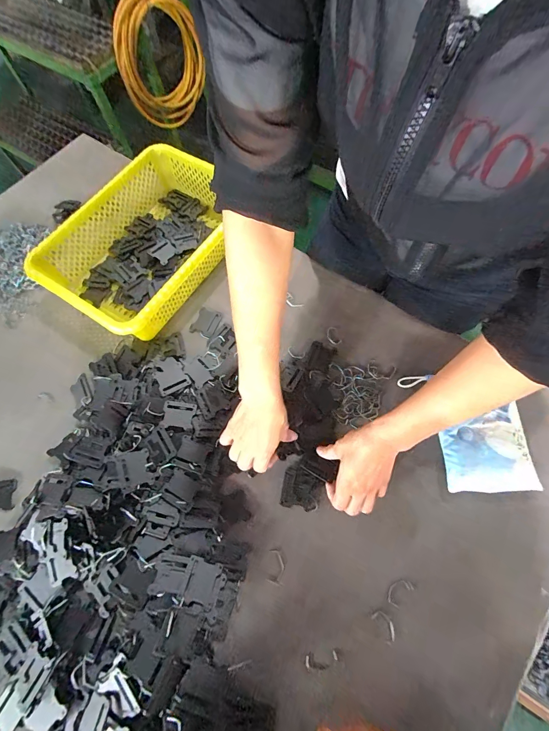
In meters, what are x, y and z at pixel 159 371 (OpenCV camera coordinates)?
(-0.187, 0.009, 0.537)

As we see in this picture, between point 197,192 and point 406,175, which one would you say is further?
point 197,192

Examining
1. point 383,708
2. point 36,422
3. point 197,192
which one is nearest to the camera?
point 383,708

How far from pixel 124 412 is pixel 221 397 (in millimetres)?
148

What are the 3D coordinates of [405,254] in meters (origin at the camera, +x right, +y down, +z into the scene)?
(0.142, -0.120, 0.357)

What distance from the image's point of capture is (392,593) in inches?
16.50

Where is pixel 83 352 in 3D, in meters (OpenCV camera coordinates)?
(-0.336, -0.022, 0.579)

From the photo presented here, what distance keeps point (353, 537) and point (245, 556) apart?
0.148m

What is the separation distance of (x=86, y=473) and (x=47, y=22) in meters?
1.855

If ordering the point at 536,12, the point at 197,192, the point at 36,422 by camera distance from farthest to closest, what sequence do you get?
the point at 197,192 → the point at 36,422 → the point at 536,12

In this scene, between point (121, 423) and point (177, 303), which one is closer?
point (121, 423)

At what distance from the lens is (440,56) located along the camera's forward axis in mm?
157

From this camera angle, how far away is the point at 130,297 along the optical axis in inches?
23.63

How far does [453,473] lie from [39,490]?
0.578m

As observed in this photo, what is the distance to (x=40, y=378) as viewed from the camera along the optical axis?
1.852ft

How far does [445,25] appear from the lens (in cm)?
14.8

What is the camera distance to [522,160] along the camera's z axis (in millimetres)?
192

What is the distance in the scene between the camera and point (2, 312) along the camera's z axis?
63.0 cm

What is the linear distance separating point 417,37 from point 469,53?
0.026 meters

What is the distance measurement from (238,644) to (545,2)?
577 mm

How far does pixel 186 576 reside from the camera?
40.9 cm

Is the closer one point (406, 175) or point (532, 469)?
point (406, 175)

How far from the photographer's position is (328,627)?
0.412m
